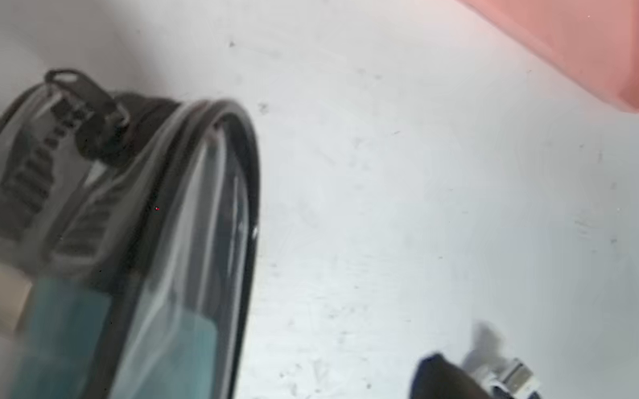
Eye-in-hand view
Q1. i need the depth for the surface at [423, 342]
In mm, please. Return JSON.
A1. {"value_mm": 266}

Q2. dist the surface at [423, 342] to the surface at [257, 55]? In mm, please. Return JSON.
A2. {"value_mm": 146}

Q3. From where this photo was taken, how far away is the surface at [371, 113]? In mm, please. Return JSON.
A3. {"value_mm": 225}

Q4. Work out how far the surface at [619, 177] is from the camera's viewpoint. In mm, please. Return JSON.
A4. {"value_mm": 455}

Q5. I'd like to know which is nearer the camera: the surface at [272, 181] or the surface at [362, 0]. Return JSON.
A5. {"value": "surface at [272, 181]"}

Q6. Note to self: check how much farther the surface at [330, 62] is from the camera than the surface at [257, 55]. In mm, please. Return JSON.
A6. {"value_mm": 30}

